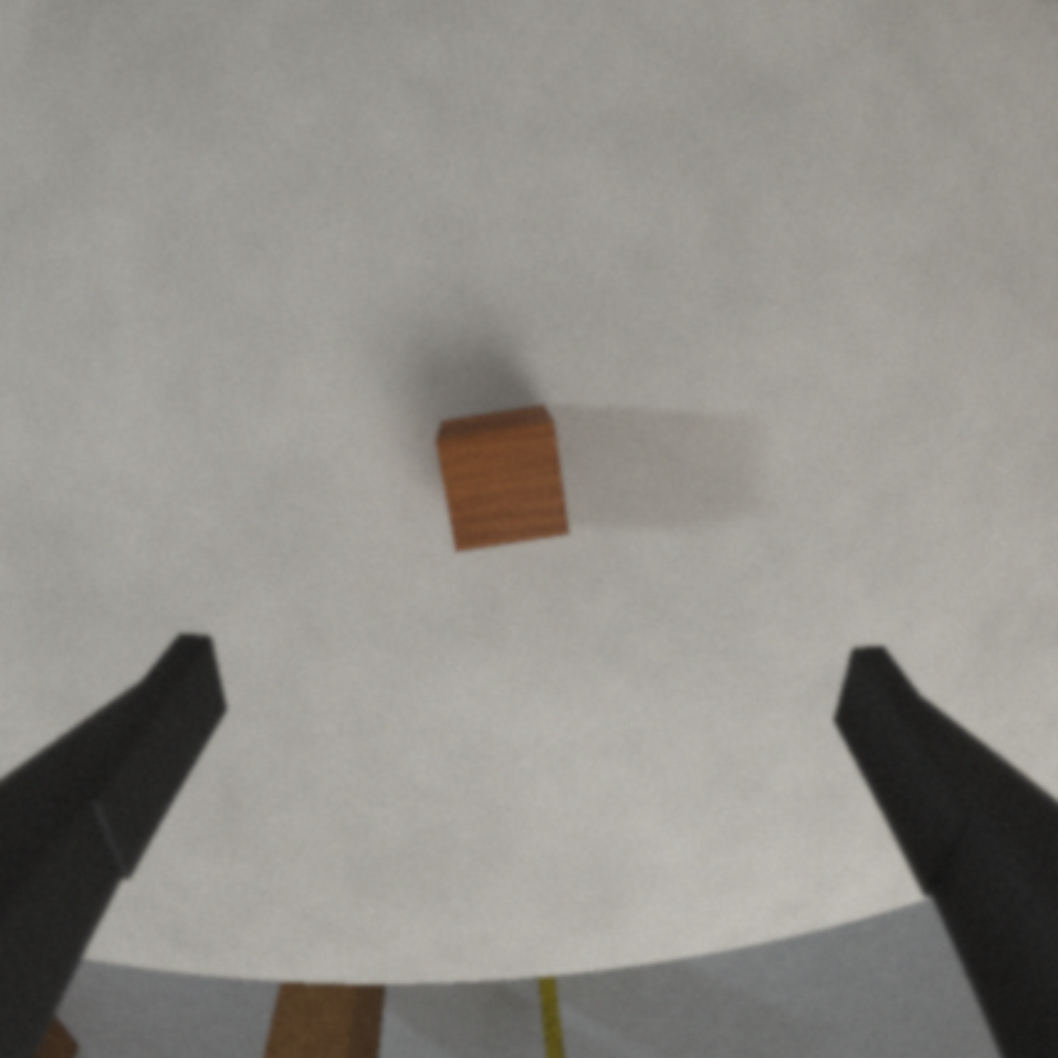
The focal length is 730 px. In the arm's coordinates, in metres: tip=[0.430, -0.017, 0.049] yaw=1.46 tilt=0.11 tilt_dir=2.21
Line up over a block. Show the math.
Block: at (503, 478)
Spot straight below the gripper: (504, 490)
Offset right in the picture ~ 0.000 m
Offset up in the picture ~ 0.004 m
Picture right, in the arm's axes = (cos(yaw), sin(yaw)) = (cos(1.46), sin(1.46)) = (0.111, 0.994)
Picture up, in the arm's axes = (-sin(yaw), cos(yaw)) = (-0.994, 0.111)
Move = offset right * picture right + offset up * picture up = 0.000 * (0.111, 0.994) + 0.004 * (-0.994, 0.111) = (-0.004, 0.000) m
Target = tip + move = (0.430, -0.017) + (-0.004, 0.000) = (0.426, -0.017) m
Length of the move = sqrt((-0.004)**2 + 0.000**2) = 0.004 m
Lined up already (within 0.02 m)? 0.004 < 0.02, so yes
